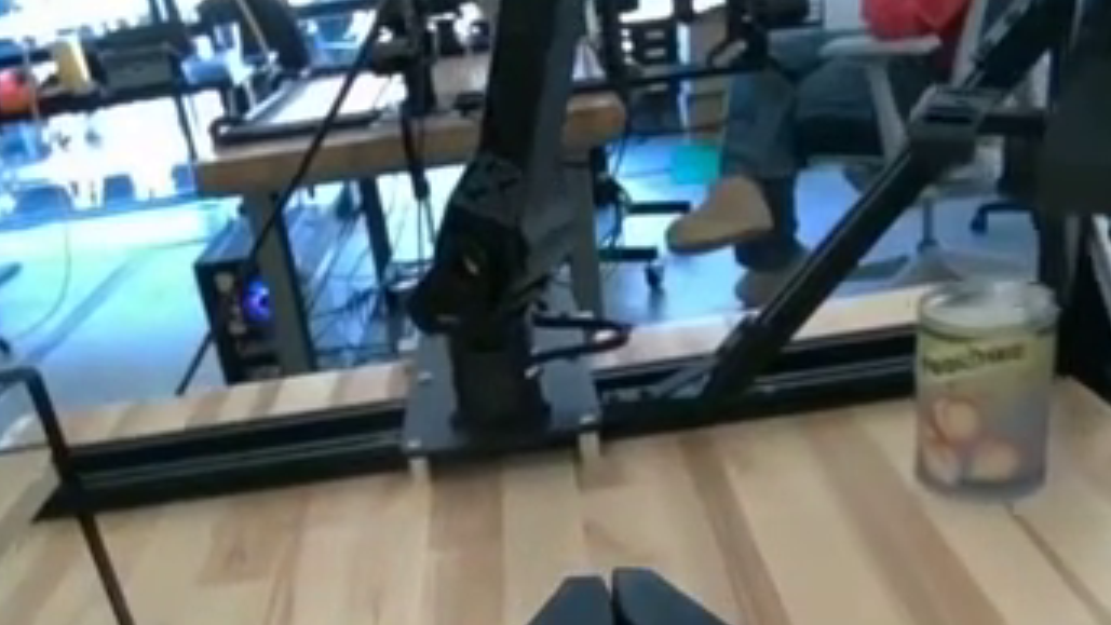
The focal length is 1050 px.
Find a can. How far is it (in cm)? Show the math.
Position in the image: (989, 315)
Endpoints: (987, 280), (987, 497)
Apparent span = 497 - 280 = 217 px
Real span ≈ 11.3 cm
Distance = focal length · real span / apparent span = 1050 · 11.3 / 217 = 54.7 cm
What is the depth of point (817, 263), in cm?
63.7
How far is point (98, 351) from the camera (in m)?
3.154
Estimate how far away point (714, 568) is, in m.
0.531
